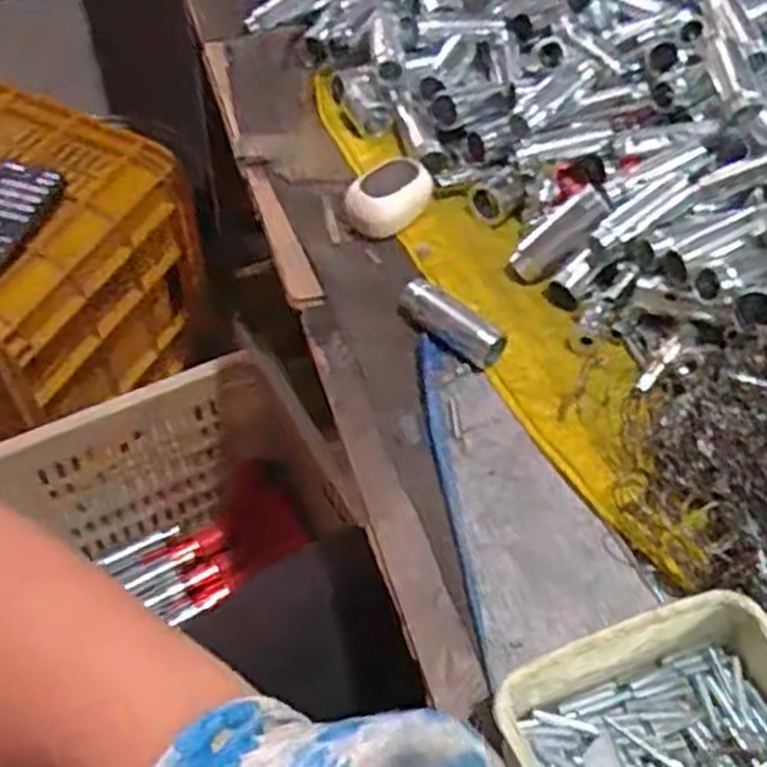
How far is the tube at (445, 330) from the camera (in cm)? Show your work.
Edges: (402, 289), (498, 359)
Physical span ≈ 7.2 cm
Span in pixels = √((498 - 402)² + (359 - 289)²) = 119 px
Focal length ≈ 880 px
Depth = focal length × physical span / span in pixels = 880 × 7.2 / 119 = 53.2 cm
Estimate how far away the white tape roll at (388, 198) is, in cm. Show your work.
Edges: (350, 226), (427, 170)
Physical span ≈ 6.4 cm
Span in pixels = √((427 - 350)² + (226 - 170)²) = 95 px
Depth = focal length × physical span / span in pixels = 880 × 6.4 / 95 = 59.3 cm
